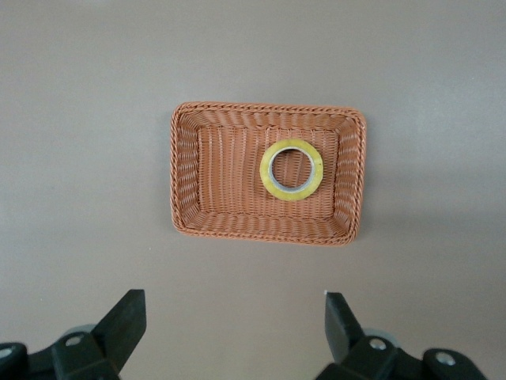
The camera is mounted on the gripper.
- narrower than 60 mm, the tape?
A) No
B) Yes
- A)
- Please, the length of the wicker basket?
A) 343 mm
B) 45 mm
C) 89 mm
D) 175 mm
- A)
- Determine whether the wicker basket is narrower than 400 mm.
A) No
B) Yes
- B)
- I'd like the distance from the camera to the wicker basket.
A) 947 mm
B) 620 mm
- B)
